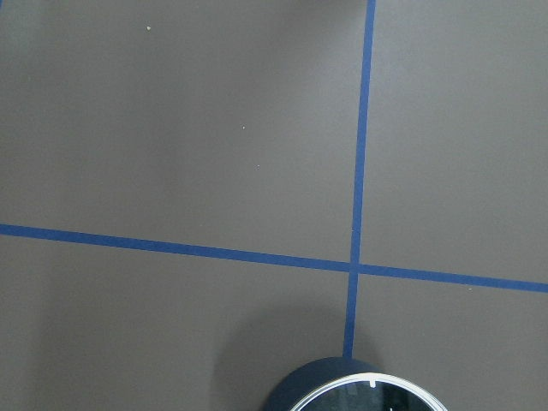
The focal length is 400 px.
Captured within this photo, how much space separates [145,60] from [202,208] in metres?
0.167

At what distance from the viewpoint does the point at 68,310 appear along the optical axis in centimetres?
37.6

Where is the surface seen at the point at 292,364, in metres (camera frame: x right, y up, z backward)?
(0.019, -0.158, -0.399)

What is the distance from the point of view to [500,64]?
473 mm

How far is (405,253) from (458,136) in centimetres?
14.9

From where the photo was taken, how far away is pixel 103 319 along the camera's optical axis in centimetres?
38.0

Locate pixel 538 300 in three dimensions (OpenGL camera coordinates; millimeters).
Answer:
(296, -105, -444)

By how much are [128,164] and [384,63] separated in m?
0.303

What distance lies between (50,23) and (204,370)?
1.259 feet

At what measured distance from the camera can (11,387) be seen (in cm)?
36.2

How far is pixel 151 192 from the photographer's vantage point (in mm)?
400

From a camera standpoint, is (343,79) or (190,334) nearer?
(190,334)

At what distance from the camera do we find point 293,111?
0.430m

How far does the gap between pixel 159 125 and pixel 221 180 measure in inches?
3.33

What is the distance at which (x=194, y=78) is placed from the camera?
42.0 cm

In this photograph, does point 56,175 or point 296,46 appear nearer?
point 56,175

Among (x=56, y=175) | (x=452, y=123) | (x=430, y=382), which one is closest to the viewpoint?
(x=56, y=175)

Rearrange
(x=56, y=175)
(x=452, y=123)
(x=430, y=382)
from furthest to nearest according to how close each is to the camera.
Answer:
(x=452, y=123) > (x=430, y=382) > (x=56, y=175)

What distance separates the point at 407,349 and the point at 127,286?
0.293 metres

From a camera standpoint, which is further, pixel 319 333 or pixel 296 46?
pixel 296 46

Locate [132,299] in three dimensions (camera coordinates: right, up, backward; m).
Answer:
(-0.137, -0.090, -0.386)

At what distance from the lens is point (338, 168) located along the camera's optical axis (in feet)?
1.411

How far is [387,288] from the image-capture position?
1.385ft
